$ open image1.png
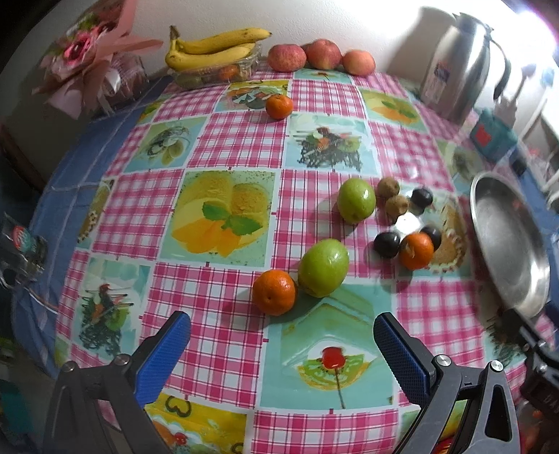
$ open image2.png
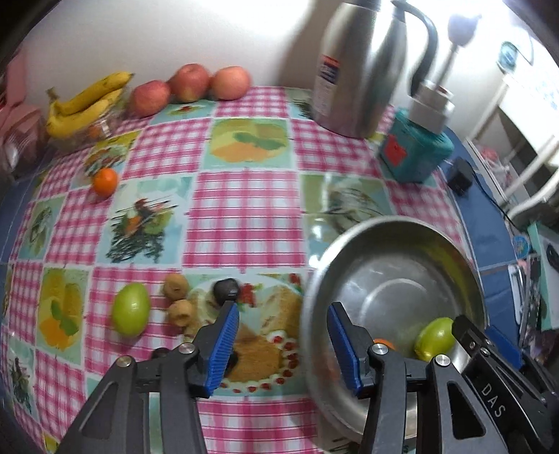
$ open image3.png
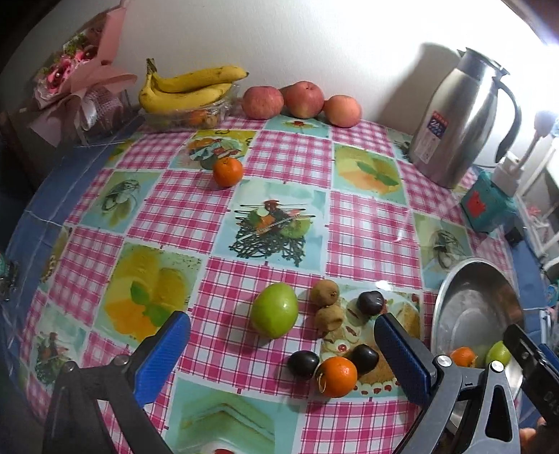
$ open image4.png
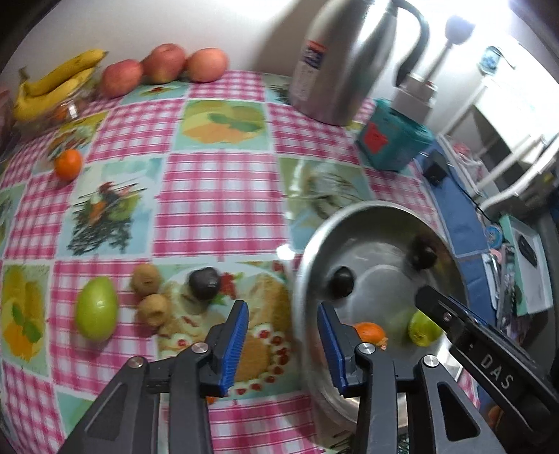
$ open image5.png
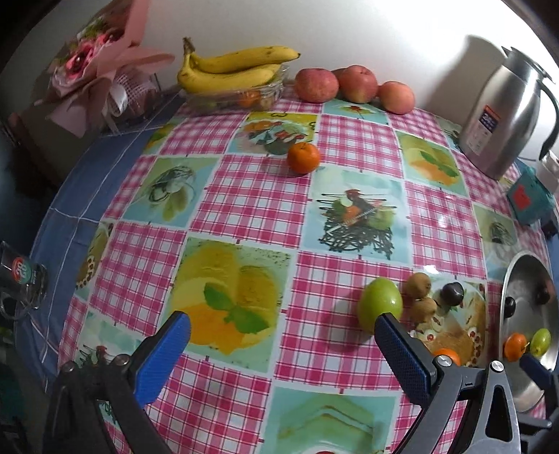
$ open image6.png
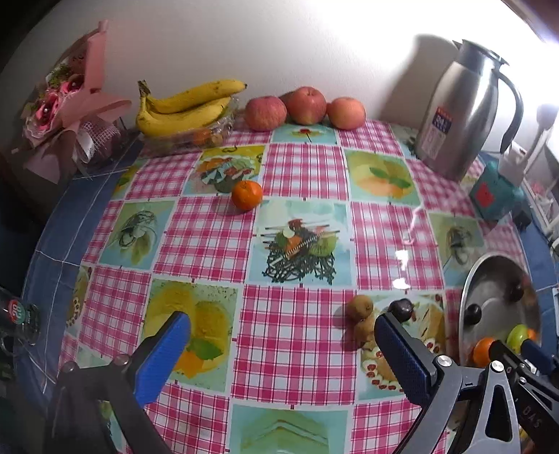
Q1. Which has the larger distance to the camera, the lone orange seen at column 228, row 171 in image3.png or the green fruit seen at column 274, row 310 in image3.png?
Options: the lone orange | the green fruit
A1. the lone orange

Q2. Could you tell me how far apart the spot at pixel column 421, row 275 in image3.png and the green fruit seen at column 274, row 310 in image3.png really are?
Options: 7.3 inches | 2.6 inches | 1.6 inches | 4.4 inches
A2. 7.3 inches

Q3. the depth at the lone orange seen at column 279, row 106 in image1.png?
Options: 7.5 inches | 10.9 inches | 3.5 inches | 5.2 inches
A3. 10.9 inches

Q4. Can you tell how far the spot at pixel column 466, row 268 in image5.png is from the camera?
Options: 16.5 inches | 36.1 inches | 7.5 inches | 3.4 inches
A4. 7.5 inches

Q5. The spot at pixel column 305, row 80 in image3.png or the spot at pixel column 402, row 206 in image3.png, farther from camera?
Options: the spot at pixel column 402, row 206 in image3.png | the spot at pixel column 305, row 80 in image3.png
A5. the spot at pixel column 305, row 80 in image3.png

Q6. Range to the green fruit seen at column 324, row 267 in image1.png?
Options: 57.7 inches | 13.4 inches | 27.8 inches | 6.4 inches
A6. 6.4 inches

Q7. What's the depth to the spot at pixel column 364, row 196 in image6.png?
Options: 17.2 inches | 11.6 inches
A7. 11.6 inches

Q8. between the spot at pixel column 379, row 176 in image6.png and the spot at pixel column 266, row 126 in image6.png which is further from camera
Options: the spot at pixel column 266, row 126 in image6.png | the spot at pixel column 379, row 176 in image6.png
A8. the spot at pixel column 266, row 126 in image6.png

